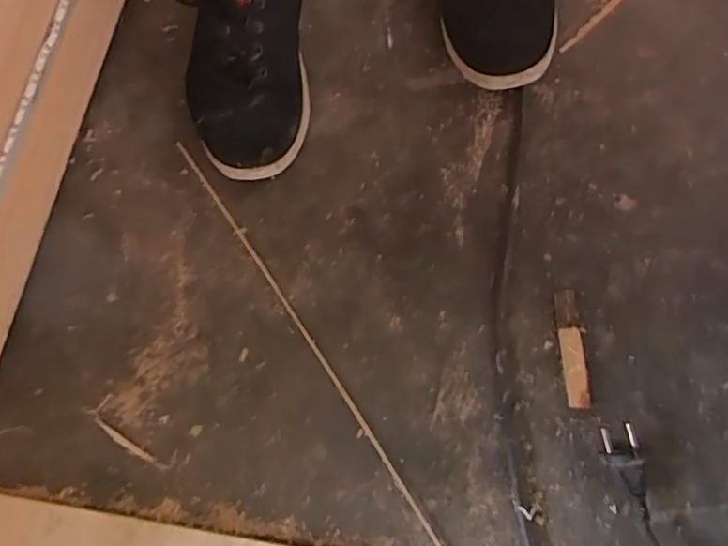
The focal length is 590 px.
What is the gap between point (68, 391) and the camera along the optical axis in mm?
490

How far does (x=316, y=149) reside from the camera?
0.533m

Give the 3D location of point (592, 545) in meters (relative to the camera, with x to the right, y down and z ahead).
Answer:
(0.172, 0.204, 0.446)

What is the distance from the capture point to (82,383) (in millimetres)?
491

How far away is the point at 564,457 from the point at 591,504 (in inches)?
1.52

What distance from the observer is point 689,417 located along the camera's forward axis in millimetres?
477

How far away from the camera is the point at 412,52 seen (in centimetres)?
55.7

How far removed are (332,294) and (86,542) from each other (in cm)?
26.6

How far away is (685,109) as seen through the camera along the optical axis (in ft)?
1.779

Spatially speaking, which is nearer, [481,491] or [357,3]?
[481,491]

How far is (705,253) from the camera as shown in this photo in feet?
1.659

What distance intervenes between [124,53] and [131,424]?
0.350 meters

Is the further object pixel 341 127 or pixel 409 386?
pixel 341 127

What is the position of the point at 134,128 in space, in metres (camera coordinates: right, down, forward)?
(-0.216, -0.136, 0.550)

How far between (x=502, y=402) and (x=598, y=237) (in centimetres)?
16.9

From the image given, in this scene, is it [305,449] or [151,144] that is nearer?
[305,449]

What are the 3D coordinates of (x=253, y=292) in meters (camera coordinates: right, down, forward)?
(-0.094, 0.016, 0.505)

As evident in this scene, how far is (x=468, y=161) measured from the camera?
0.527 meters

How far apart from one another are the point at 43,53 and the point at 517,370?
1.530 ft

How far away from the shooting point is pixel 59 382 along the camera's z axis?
49.2cm

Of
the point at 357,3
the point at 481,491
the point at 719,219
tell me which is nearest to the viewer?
the point at 481,491

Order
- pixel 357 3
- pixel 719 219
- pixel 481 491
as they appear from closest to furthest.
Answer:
pixel 481 491
pixel 719 219
pixel 357 3

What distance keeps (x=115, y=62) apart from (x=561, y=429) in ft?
1.720
